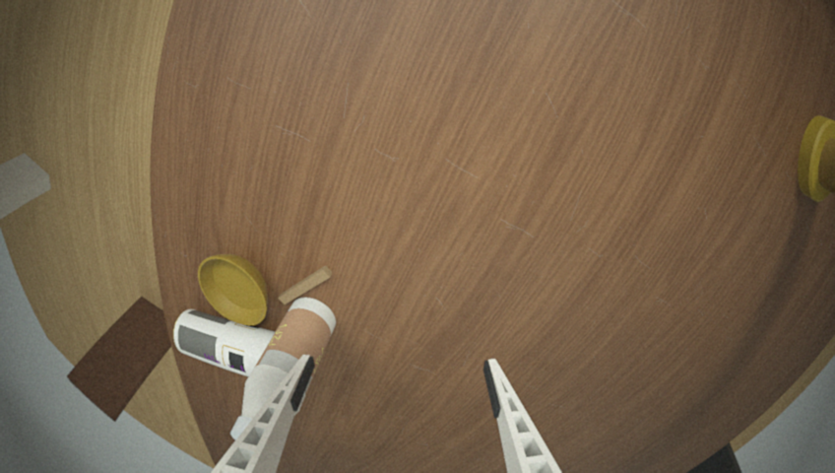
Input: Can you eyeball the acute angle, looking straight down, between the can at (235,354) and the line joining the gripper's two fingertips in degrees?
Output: 4°
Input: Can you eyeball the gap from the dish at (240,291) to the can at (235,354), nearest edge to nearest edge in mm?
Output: 5 mm
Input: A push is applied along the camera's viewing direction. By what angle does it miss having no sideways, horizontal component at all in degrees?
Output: 28°
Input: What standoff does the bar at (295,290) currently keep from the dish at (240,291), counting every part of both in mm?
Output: 10 mm
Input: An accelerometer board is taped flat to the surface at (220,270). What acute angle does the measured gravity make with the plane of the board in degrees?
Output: 90°
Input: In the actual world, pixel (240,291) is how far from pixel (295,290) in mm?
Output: 67 mm
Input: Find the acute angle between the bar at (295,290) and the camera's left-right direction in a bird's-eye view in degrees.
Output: 35°
